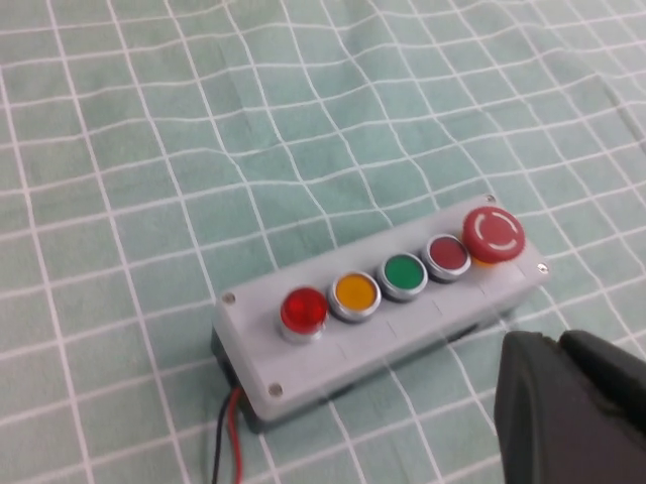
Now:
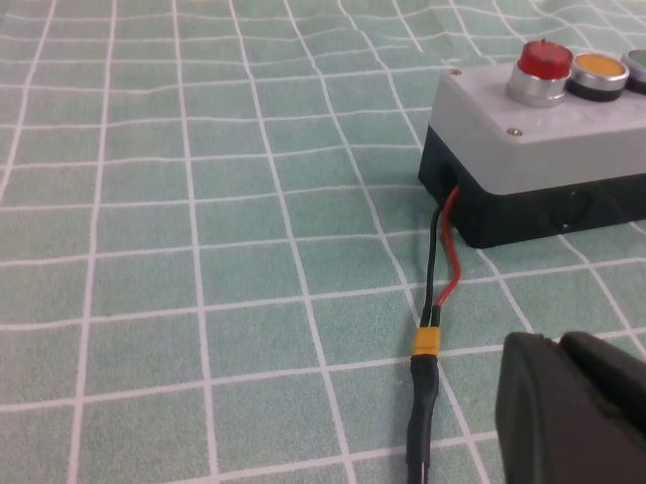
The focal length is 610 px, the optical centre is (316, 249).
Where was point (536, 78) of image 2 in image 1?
[295, 333]
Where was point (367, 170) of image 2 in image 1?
[161, 348]
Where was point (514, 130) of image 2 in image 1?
[275, 386]
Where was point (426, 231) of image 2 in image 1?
[214, 424]
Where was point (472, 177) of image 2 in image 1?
[248, 398]
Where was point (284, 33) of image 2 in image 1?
[66, 126]
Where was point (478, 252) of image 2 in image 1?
[260, 439]
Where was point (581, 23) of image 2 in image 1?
[380, 79]
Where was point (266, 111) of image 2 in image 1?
[53, 272]
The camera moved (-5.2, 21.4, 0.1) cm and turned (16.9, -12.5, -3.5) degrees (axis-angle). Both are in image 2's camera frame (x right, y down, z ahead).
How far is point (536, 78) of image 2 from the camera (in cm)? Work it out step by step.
In image 1: (295, 333)
Lens distortion: small
With the camera's turn undone = (295, 333) rotated by (-16.9, 12.5, 3.5) degrees = (423, 537)
Shift in y = 537 - 78 = 459 px
Pixels from centre = 537 - 249 = 288 px
Depth = (focal length × move down - pixels from centre × move ahead) / shift = (610 × 21.4 - 288 × 0.1) / 459 = (13054 - 28.8) / 459 = 13025.2 / 459 = 28.4 cm
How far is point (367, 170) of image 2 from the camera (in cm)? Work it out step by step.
In image 1: (161, 348)
Lens distortion: small
With the camera's turn undone = (161, 348) rotated by (-16.9, 12.5, 3.5) degrees = (278, 535)
Shift in y = 535 - 170 = 365 px
Pixels from centre = 535 - 249 = 286 px
Depth = (focal length × move down - pixels from centre × move ahead) / shift = (610 × 21.4 - 286 × 0.1) / 365 = (13054 - 28.6) / 365 = 13025.4 / 365 = 35.7 cm
